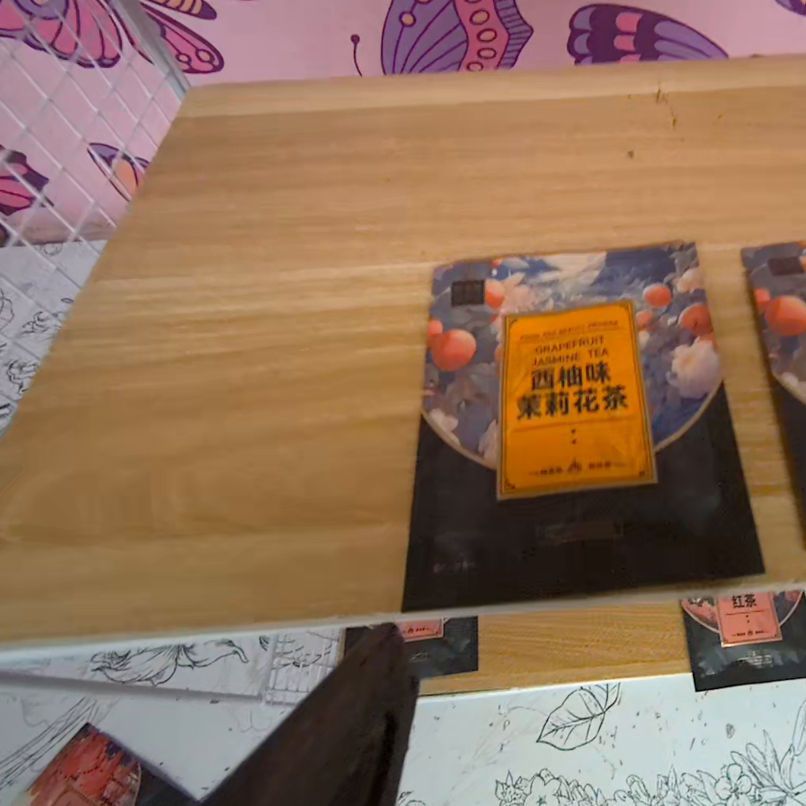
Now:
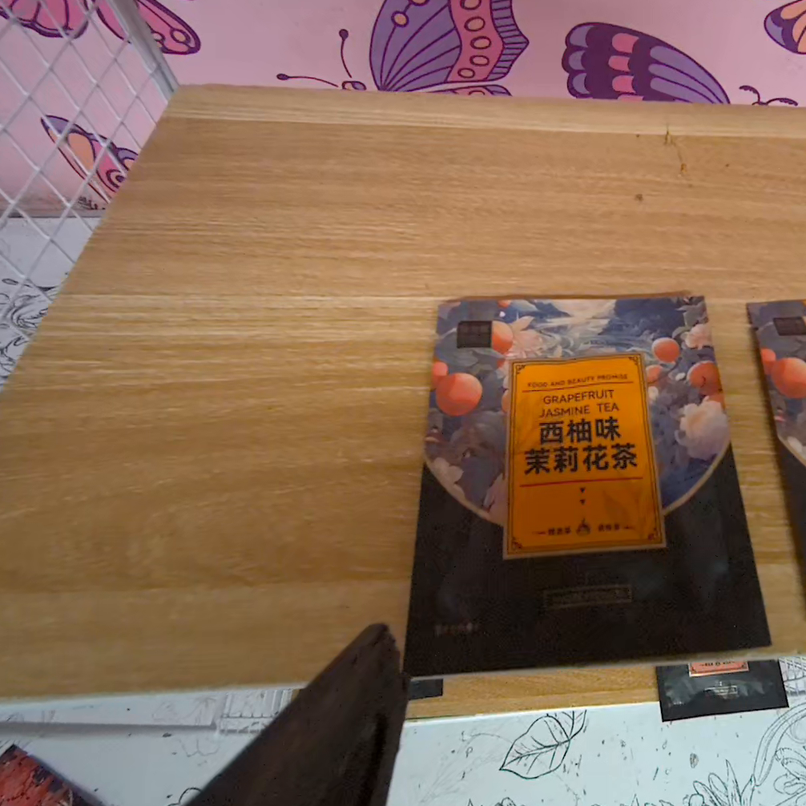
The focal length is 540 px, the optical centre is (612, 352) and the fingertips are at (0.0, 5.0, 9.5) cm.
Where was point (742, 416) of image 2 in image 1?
[736, 356]
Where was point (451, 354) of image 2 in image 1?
[446, 313]
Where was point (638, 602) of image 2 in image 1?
[629, 536]
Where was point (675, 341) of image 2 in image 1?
[666, 287]
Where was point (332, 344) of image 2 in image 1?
[334, 311]
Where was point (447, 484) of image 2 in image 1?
[443, 433]
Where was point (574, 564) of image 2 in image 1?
[565, 502]
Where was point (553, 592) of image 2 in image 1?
[545, 529]
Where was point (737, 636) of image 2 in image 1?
[730, 566]
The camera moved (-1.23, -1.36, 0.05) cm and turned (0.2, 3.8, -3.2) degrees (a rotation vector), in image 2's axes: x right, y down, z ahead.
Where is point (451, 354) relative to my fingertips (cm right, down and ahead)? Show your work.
In image 1: (446, 313)
Lens distortion: small
Corrected for the turn = (446, 313) rotated by (-0.2, -3.8, 3.2) degrees = (408, 304)
Shift in y = 304 - 354 = -50 px
Pixels from centre = 304 - 352 = -48 px
Depth = (focal length * move down - pixels from centre * move ahead) / shift = (540 * (-1.36) - (-48) * 0.05) / (-50) = (-734.4 - (-2.4)) / (-50) = -732 / (-50) = 14.6 cm
Right of the camera = (x - centre x) * depth / focal length = (451 - 612) * 14.6 / 540 = -4.4 cm
Down from the camera = (y - centre y) * depth / focal length = (354 - 352) * 14.6 / 540 = 0.1 cm
From the fingertips = (right, down, depth) - fingertips = (-4.4, 0.1, 14.6) - (0.0, 5.0, 9.5) = (-4.4, -4.9, 5.1) cm
If I closed now, would that point be between the fingertips? no
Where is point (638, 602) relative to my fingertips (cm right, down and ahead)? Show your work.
In image 1: (629, 536)
Lens distortion: small
Corrected for the turn = (629, 536) rotated by (-0.2, -3.8, 3.2) degrees = (583, 538)
Shift in y = 538 - 602 = -64 px
Pixels from centre = 538 - 352 = 186 px
Depth = (focal length * move down - pixels from centre * move ahead) / shift = (540 * (-1.36) - 186 * 0.05) / (-64) = (-734.4 - 9.3) / (-64) = -743.7 / (-64) = 11.6 cm
Right of the camera ~ 0.6 cm
Down from the camera ~ 5.0 cm
From the fingertips = (right, down, depth) - fingertips = (0.6, 5.0, 11.6) - (0.0, 5.0, 9.5) = (0.6, 0.0, 2.1) cm
If I closed now, would that point be between the fingertips? no
